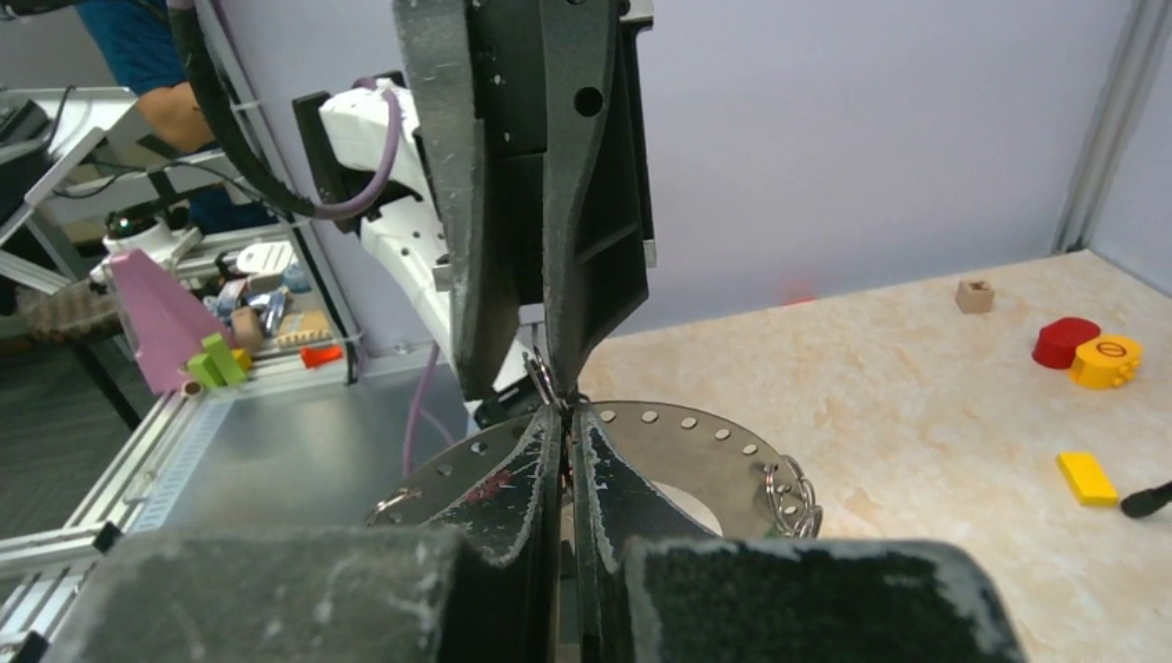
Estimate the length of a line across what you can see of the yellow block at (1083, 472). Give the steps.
Actual size ≈ 5.0 cm
Edge pixels: (1071, 452), (1102, 504)
Size in pixels = √((1102 − 1071)² + (504 − 452)²) = 61 px
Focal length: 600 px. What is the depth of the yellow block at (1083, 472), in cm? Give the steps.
Distance from the camera = focal length × actual size ÷ size in pixels = 600 × 5.0 ÷ 61 = 49.2 cm
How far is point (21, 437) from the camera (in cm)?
221.3
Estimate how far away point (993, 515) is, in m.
0.507
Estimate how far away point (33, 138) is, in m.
0.496
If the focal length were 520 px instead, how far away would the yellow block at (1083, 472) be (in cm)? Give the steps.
Distance from the camera = focal length × actual size ÷ size in pixels = 520 × 5.0 ÷ 61 = 42.6 cm
